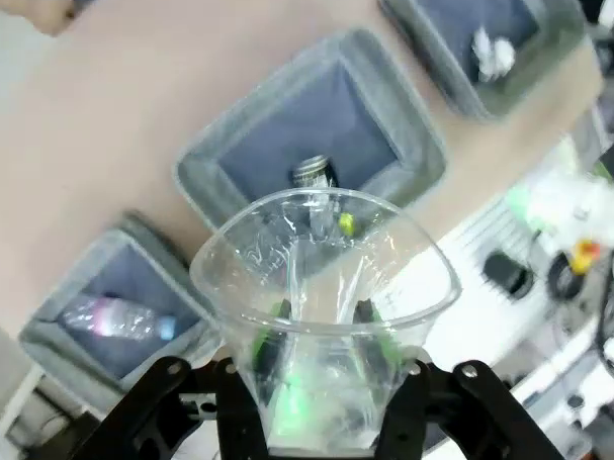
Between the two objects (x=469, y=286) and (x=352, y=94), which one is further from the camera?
(x=469, y=286)

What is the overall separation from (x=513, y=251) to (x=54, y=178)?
0.914 metres

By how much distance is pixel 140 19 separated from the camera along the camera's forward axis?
0.392 m

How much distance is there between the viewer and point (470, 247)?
74.5cm

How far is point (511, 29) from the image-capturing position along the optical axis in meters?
0.457

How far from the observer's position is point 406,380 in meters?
0.100

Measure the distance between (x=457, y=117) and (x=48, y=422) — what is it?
223.2cm

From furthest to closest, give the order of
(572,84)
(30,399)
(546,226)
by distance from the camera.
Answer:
(30,399), (546,226), (572,84)

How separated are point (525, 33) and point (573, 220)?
1.233 ft

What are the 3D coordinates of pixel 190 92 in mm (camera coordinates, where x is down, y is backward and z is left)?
(-179, -437, 150)

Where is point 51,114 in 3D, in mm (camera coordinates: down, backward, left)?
(-163, -409, 359)

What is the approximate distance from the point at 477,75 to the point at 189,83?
413 millimetres

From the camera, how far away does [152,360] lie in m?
0.542

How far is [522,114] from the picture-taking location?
51.3 cm

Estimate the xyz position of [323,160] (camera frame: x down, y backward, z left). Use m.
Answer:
(-0.087, -0.453, -0.020)

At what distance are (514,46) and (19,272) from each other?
879mm

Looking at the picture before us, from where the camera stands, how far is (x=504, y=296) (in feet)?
2.626

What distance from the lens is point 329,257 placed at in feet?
0.473

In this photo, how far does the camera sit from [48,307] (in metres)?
0.447

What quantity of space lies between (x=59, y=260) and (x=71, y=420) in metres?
1.609

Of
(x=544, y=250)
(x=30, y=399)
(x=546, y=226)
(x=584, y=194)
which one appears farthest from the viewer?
(x=30, y=399)

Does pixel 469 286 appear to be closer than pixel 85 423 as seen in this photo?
Yes

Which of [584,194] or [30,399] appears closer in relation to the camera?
[584,194]
